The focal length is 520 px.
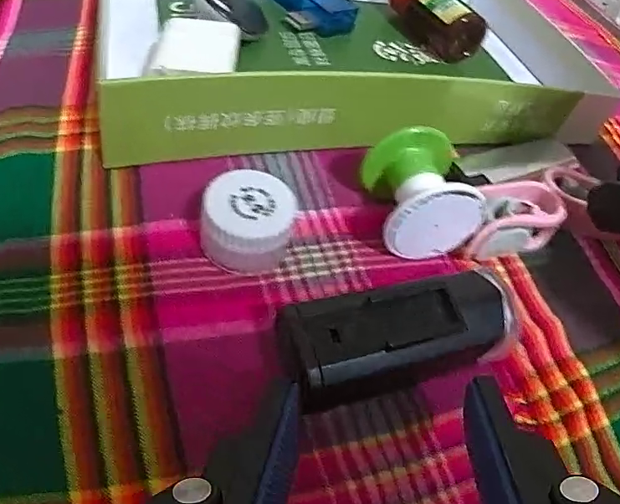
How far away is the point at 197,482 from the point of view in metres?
0.080

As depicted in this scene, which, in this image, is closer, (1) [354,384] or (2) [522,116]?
(1) [354,384]

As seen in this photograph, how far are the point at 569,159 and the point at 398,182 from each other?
104mm

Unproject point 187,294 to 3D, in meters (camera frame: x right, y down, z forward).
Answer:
(-0.035, 0.012, 0.144)

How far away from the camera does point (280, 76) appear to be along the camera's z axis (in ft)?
0.514

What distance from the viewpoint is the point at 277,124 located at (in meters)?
0.173

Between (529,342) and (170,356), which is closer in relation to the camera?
(170,356)

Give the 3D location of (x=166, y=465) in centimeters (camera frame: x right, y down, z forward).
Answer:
(-3.6, 5.1, 11.4)

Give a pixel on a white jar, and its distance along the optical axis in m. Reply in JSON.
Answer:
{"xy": [248, 213], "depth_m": 0.143}

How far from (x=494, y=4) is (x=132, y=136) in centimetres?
25.7

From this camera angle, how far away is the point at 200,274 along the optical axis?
14.9cm

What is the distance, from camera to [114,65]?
199 millimetres

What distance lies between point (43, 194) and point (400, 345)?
12.2 centimetres

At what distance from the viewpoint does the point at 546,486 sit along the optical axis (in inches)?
2.94

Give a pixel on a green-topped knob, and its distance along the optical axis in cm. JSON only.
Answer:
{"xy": [410, 163], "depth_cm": 16.3}

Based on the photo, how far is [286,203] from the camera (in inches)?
5.86

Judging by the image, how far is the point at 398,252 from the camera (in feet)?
0.537

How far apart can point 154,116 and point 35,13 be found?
0.458ft

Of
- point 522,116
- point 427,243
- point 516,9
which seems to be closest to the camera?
point 427,243
